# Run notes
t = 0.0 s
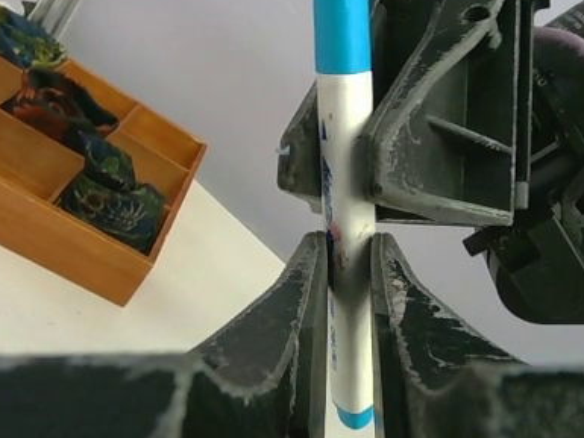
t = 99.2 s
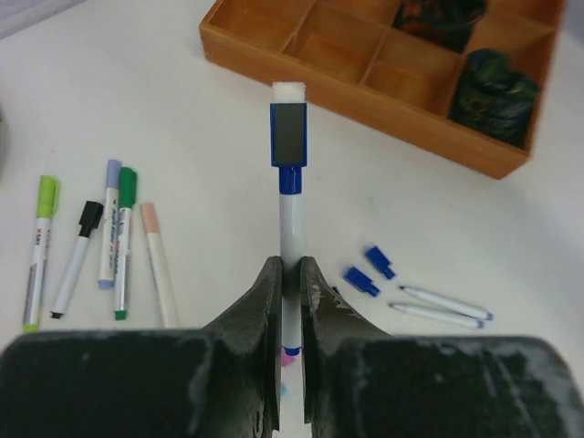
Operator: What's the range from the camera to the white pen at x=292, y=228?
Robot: Around 13.8 centimetres
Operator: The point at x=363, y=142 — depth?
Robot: Around 37.8 centimetres
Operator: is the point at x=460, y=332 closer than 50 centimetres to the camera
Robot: Yes
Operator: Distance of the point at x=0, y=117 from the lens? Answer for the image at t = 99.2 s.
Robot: Around 34.6 centimetres
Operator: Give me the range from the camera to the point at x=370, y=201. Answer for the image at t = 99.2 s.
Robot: Around 35.6 centimetres
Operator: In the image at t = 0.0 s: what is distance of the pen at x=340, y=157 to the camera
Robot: Around 13.5 centimetres
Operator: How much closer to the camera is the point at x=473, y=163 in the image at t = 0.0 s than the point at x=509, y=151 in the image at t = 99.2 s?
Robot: 15.0 centimetres
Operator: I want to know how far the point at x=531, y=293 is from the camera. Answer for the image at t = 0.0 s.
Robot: Around 28.2 centimetres
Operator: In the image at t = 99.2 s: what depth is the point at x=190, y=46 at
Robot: Around 39.9 centimetres
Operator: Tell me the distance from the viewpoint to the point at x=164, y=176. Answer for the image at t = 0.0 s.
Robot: Around 60.6 centimetres
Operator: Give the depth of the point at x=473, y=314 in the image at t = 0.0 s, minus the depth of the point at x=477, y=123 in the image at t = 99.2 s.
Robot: 35.4 centimetres
